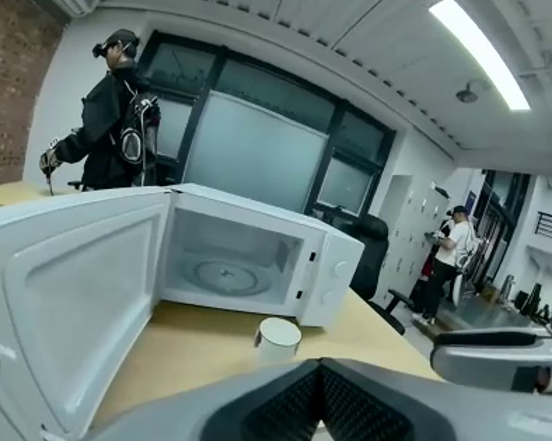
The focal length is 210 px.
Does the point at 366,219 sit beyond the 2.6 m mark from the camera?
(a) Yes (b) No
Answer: (b) No
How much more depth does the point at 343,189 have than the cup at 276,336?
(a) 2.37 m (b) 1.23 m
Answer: (a) 2.37 m
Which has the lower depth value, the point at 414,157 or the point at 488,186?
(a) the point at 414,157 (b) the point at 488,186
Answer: (a) the point at 414,157
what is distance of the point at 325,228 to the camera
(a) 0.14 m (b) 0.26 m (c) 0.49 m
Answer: (c) 0.49 m
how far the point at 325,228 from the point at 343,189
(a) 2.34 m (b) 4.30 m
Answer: (a) 2.34 m
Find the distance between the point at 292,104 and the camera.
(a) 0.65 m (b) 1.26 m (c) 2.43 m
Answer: (c) 2.43 m
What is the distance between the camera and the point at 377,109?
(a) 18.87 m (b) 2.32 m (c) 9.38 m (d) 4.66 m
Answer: (b) 2.32 m
